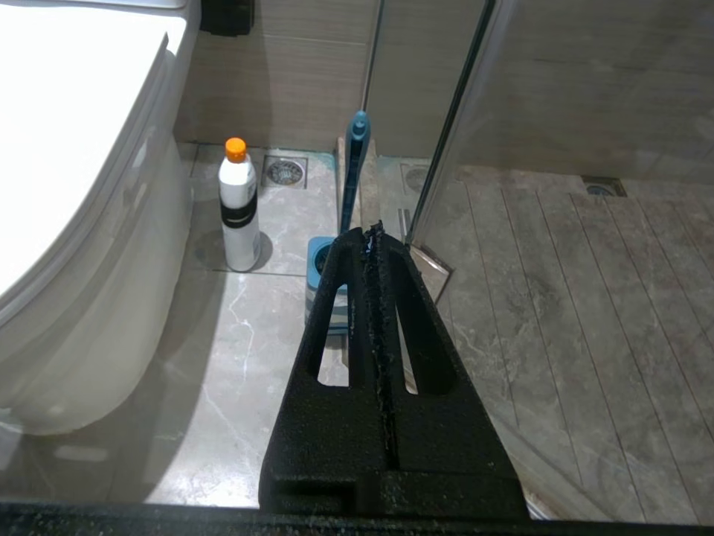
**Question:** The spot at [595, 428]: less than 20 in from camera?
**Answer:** No.

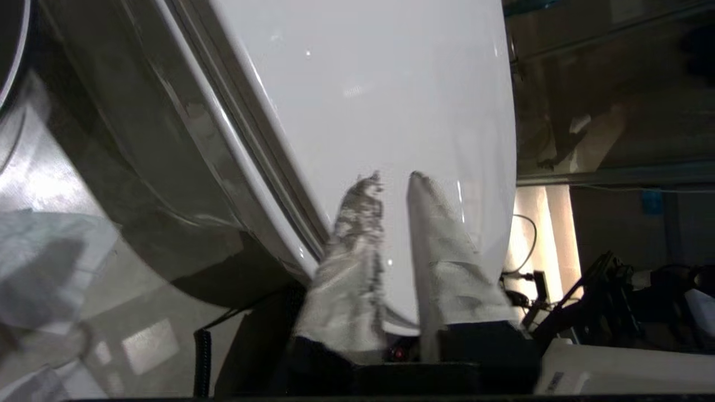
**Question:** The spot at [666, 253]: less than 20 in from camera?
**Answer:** No.

